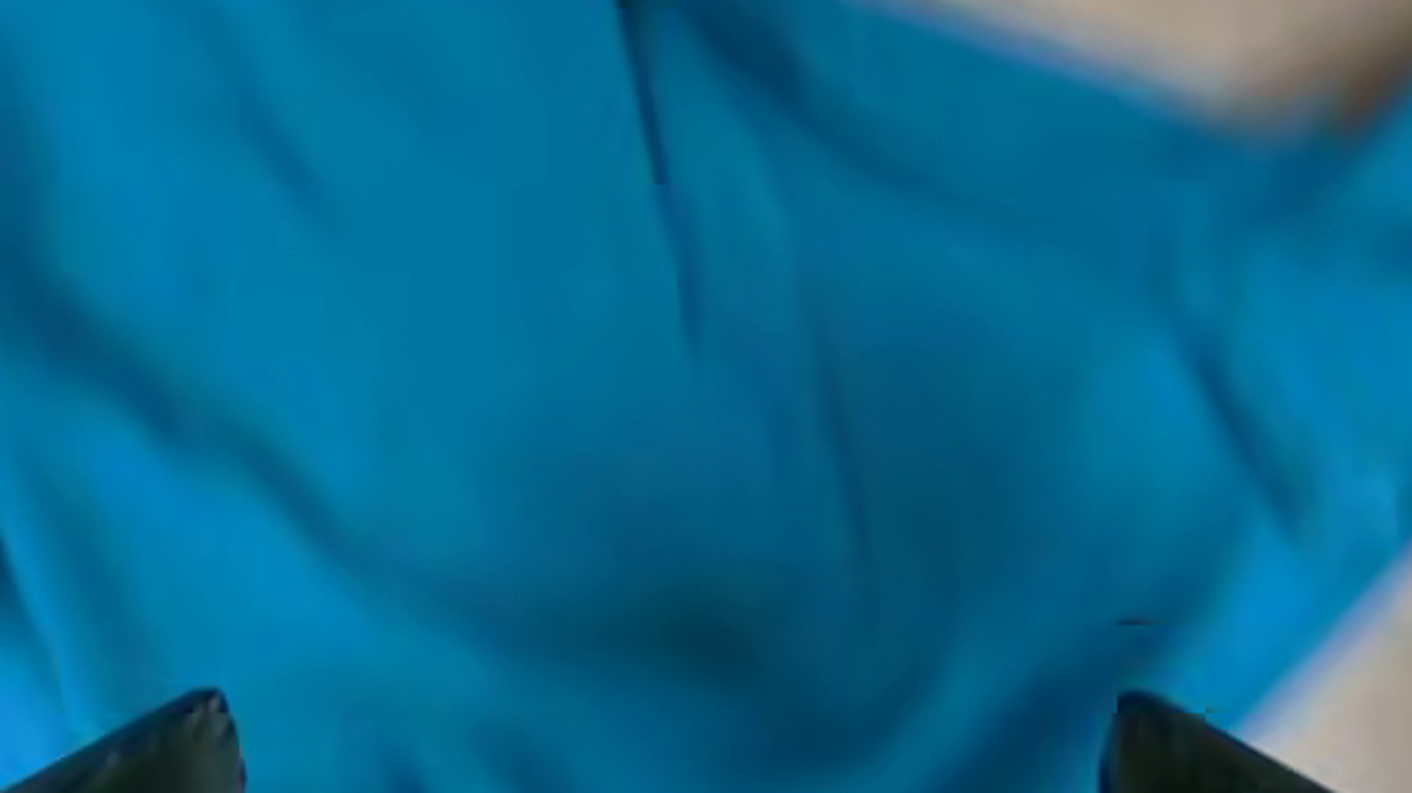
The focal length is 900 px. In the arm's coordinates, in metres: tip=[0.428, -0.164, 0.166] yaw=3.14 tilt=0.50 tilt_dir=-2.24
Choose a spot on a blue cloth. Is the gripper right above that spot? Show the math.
Blue cloth: pixel (617, 364)
Spot straight below the gripper: (486, 494)
Error right in the image ≈ 0.039 m
Error up in the image ≈ 0.037 m
Image right, in the arm's axes = (cos(yaw), sin(yaw)) = (cos(3.14), sin(3.14)) = (-1.000, 0.002)
Image up, in the arm's axes = (-sin(yaw), cos(yaw)) = (-0.002, -1.000)
Move = error right × image right + error up × image up = 0.039 × (-1.000, 0.002) + 0.037 × (-0.002, -1.000) = (-0.039, -0.037) m
Target = tip + move = (0.428, -0.164) + (-0.039, -0.037) = (0.389, -0.201) m
Length of the move = √((-0.039)² + (-0.037)²) = 0.054 m
Lined up (within 0.02 m)? 0.054 ≥ 0.02, so no
